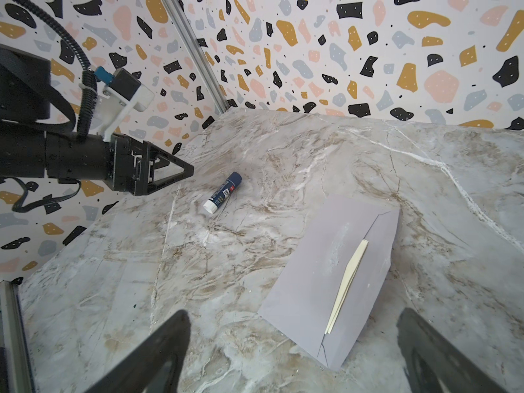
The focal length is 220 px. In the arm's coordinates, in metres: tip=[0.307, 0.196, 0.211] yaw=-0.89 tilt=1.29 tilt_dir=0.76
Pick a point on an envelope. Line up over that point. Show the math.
Envelope: pixel (296, 307)
Going straight down, the gripper lands at: (345, 390)
Offset right in the picture ≈ -0.049 m
Offset up in the picture ≈ 0.081 m
Picture right, in the arm's axes = (cos(yaw), sin(yaw)) = (cos(-0.89), sin(-0.89)) = (0.629, -0.777)
Picture up, in the arm's axes = (-sin(yaw), cos(yaw)) = (0.777, 0.629)
Move = offset right × picture right + offset up × picture up = -0.049 × (0.629, -0.777) + 0.081 × (0.777, 0.629) = (0.032, 0.089) m
Goal = tip + move = (0.307, 0.196) + (0.032, 0.089) = (0.339, 0.285) m
Length of the move = √(0.032² + 0.089²) = 0.095 m
Lined up before moving (within 0.02 m)? 0.095 ≥ 0.02, so no
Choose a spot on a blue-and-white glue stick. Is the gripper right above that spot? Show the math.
Blue-and-white glue stick: pixel (233, 180)
Going straight down, the gripper lands at: (345, 390)
Offset right in the picture ≈ -0.180 m
Offset up in the picture ≈ 0.335 m
Picture right, in the arm's axes = (cos(yaw), sin(yaw)) = (cos(-0.89), sin(-0.89)) = (0.629, -0.777)
Picture up, in the arm's axes = (-sin(yaw), cos(yaw)) = (0.777, 0.629)
Move = offset right × picture right + offset up × picture up = -0.180 × (0.629, -0.777) + 0.335 × (0.777, 0.629) = (0.147, 0.351) m
Goal = tip + move = (0.307, 0.196) + (0.147, 0.351) = (0.454, 0.547) m
Length of the move = √(0.147² + 0.351²) = 0.381 m
Lined up (within 0.02 m)? 0.381 ≥ 0.02, so no
